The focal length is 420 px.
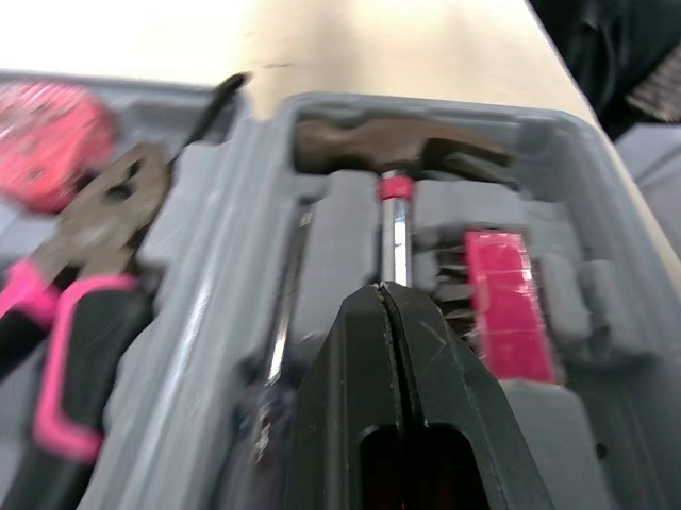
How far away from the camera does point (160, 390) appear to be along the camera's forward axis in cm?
8.9

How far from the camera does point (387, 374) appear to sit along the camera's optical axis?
6.4 centimetres

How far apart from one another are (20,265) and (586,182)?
17.3 centimetres

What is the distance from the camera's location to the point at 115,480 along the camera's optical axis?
0.08 metres

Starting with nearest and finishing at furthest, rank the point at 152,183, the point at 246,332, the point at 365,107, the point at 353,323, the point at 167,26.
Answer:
1. the point at 353,323
2. the point at 246,332
3. the point at 152,183
4. the point at 365,107
5. the point at 167,26

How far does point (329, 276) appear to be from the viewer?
114 mm

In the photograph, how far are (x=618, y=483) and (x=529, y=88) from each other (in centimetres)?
17.5

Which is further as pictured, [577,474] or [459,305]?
[459,305]

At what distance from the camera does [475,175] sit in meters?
0.15

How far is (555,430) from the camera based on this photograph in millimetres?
87

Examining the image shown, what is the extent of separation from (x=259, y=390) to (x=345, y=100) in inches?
4.28

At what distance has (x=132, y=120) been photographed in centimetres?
15.8

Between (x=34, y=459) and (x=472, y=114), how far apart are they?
0.16 metres

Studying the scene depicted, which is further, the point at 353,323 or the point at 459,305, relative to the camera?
the point at 459,305

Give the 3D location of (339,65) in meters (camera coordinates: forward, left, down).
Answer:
(0.207, 0.002, -0.093)

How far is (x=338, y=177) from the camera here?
0.458 ft

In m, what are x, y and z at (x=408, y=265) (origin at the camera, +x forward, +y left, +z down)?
(0.118, -0.018, 0.004)

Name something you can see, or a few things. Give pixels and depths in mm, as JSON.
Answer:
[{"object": "pink bit block", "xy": [510, 302], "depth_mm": 108}]
